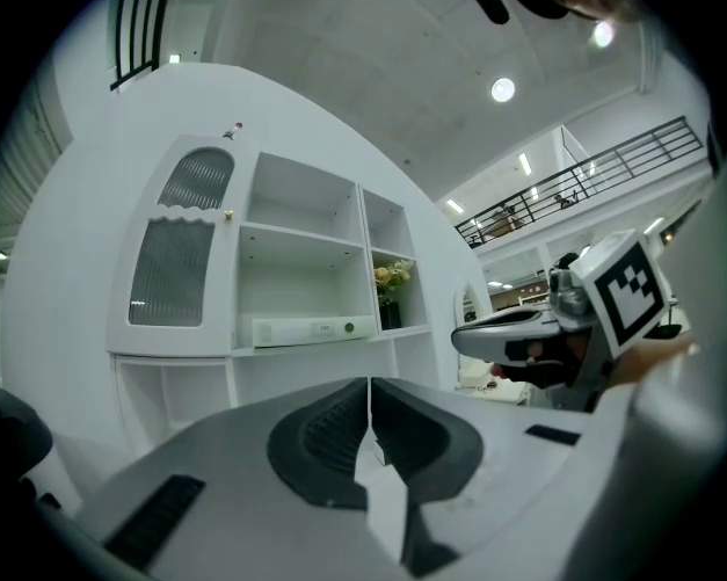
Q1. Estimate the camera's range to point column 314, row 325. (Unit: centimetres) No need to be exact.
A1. 41 cm

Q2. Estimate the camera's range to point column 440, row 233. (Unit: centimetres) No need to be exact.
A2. 165 cm

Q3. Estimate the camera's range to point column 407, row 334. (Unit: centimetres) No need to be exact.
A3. 63 cm

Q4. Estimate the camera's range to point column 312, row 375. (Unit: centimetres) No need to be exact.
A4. 61 cm

